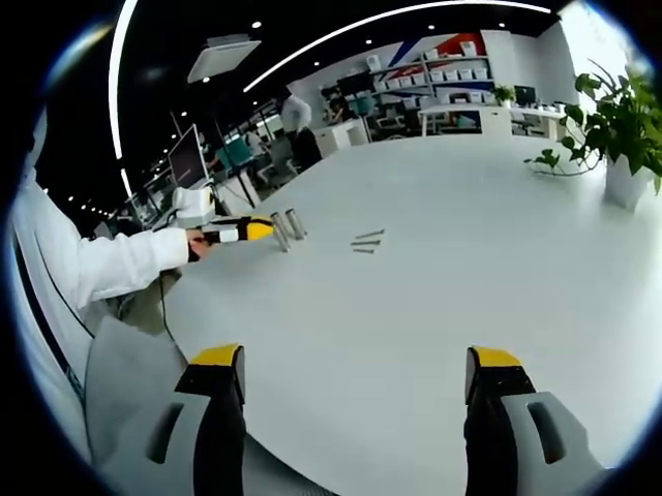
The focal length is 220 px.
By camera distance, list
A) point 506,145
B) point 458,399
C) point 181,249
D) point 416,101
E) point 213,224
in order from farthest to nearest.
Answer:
point 416,101
point 506,145
point 213,224
point 181,249
point 458,399

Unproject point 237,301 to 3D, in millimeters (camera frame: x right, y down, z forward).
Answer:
(-189, 85, 352)

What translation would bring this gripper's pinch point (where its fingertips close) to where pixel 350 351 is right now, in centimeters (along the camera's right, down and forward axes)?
(0.3, 4.3, 9.1)

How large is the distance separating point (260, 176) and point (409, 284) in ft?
8.728

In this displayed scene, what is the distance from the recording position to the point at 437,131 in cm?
369.6

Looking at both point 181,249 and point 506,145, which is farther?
point 506,145

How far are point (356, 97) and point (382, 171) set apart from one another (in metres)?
3.735

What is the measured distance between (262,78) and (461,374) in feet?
19.414

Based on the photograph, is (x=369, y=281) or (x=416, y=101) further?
(x=416, y=101)

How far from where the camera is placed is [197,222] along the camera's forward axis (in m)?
0.312

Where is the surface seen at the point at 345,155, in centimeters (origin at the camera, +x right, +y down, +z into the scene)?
(1.0, -48.0, 100.2)

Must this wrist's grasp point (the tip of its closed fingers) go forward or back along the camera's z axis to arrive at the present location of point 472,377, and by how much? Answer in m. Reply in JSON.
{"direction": "back", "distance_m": 0.045}

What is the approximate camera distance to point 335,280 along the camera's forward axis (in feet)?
1.033

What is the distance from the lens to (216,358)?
0.285 feet

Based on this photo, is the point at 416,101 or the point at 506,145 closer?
the point at 506,145

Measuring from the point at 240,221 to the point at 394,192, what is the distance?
338 mm

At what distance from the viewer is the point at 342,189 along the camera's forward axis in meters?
0.609

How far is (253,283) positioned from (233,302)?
0.053m

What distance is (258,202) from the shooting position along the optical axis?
2254 millimetres

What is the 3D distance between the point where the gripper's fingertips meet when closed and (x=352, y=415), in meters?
0.092

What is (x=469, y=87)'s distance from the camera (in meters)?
3.066

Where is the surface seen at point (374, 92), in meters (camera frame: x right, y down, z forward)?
(0.742, -3.861, 4.203)

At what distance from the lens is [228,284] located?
405mm

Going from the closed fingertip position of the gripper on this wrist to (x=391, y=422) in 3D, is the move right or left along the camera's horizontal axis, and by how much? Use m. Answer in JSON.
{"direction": "right", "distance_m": 0.037}

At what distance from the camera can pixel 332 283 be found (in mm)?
313

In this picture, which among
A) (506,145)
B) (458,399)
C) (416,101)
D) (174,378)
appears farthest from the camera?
(416,101)

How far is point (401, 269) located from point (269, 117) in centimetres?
595.0
